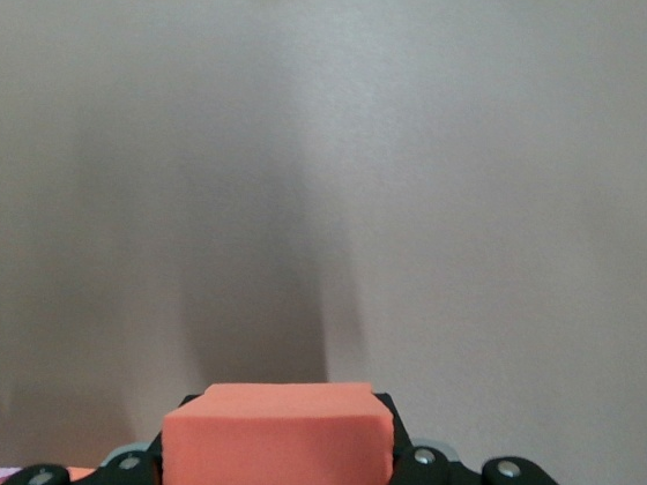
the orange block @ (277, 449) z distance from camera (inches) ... 4.2
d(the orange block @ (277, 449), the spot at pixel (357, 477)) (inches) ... 0.8
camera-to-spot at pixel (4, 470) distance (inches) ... 8.8
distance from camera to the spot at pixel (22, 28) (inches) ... 11.5
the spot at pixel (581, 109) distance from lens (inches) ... 11.0
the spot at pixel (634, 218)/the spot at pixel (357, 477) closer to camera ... spot at pixel (357, 477)
